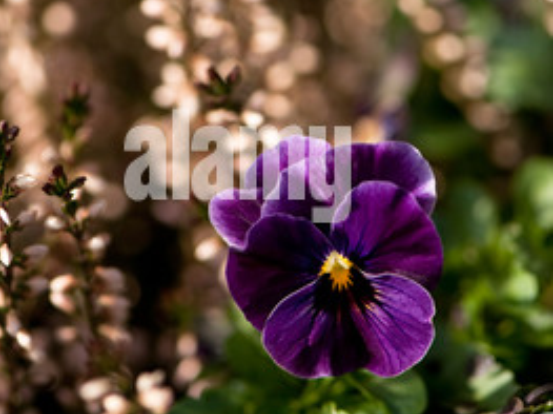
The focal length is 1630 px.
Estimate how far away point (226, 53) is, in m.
0.346
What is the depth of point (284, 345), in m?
0.299
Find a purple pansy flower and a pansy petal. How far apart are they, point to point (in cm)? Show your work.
Purple pansy flower: at (337, 259), depth ≈ 30.5 cm
Pansy petal: at (274, 263), depth ≈ 30.0 cm
Gap in the image plane ≈ 1.2 cm
Depth gap = 30.5 - 30.0 = 0.5 cm
Distance = sqrt(gap in the image plane^2 + depth gap^2) = sqrt(1.2^2 + 0.5^2) = 1.3 cm
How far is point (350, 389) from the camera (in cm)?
32.6
